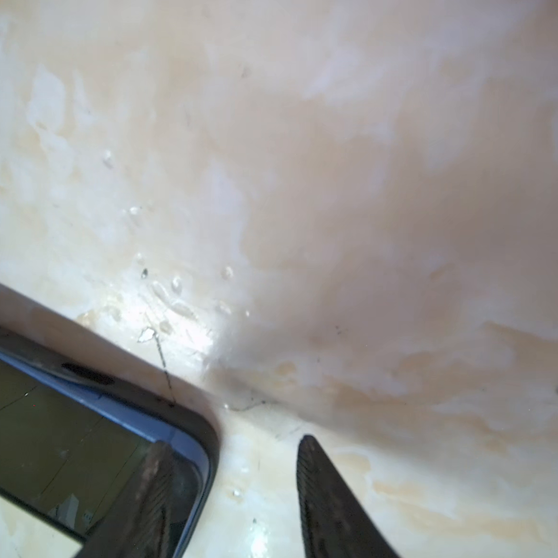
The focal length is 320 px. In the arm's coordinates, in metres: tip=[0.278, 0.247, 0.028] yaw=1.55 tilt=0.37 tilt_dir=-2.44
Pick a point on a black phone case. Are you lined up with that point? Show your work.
Black phone case: at (204, 426)
Going straight down, the gripper lands at: (241, 416)
Offset right in the picture ≈ -0.013 m
Offset up in the picture ≈ -0.004 m
Picture right, in the arm's axes = (cos(yaw), sin(yaw)) = (cos(1.55), sin(1.55)) = (0.021, 1.000)
Picture up, in the arm's axes = (-sin(yaw), cos(yaw)) = (-1.000, 0.021)
Move = offset right × picture right + offset up × picture up = -0.013 × (0.021, 1.000) + (-0.004) × (-1.000, 0.021) = (0.004, -0.013) m
Target = tip + move = (0.278, 0.247) + (0.004, -0.013) = (0.282, 0.234) m
Distance to move = √(0.004² + (-0.013)²) = 0.014 m
Lined up (within 0.02 m)? 0.014 < 0.02, so yes
